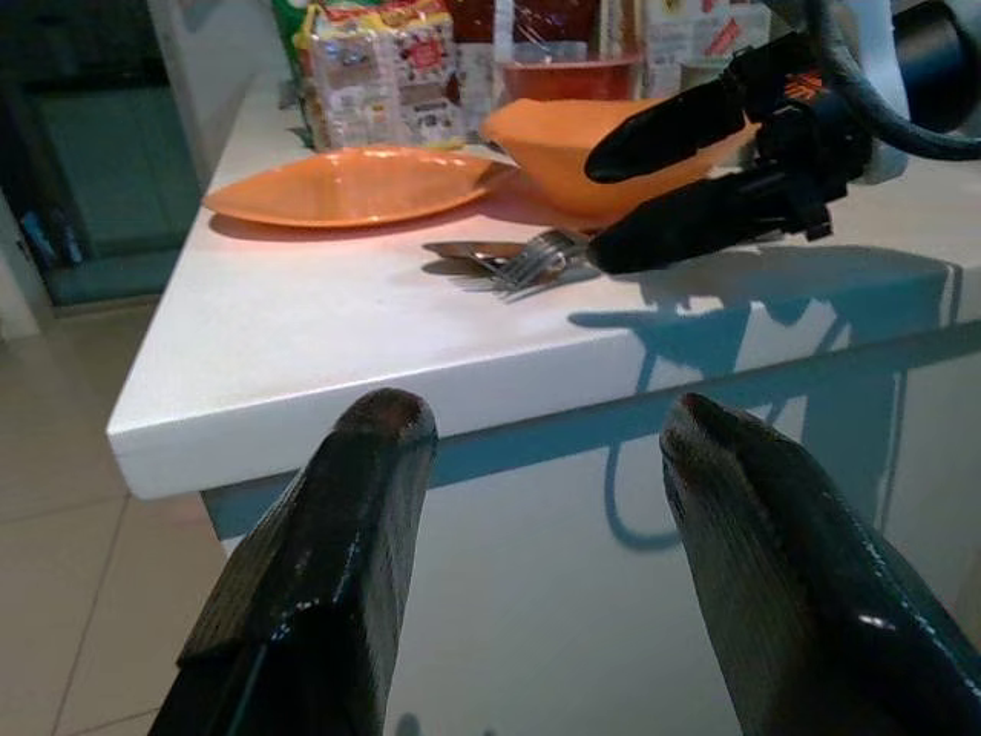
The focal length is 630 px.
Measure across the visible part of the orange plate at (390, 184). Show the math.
Real size ≈ 22.2 cm
Opposite edges: (204, 201), (512, 173)
Apparent size = sqrt((512 - 204)^2 + (201 - 173)^2) = 309 px
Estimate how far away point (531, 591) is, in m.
0.363
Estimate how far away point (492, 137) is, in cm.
38.2
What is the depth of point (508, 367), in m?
0.260
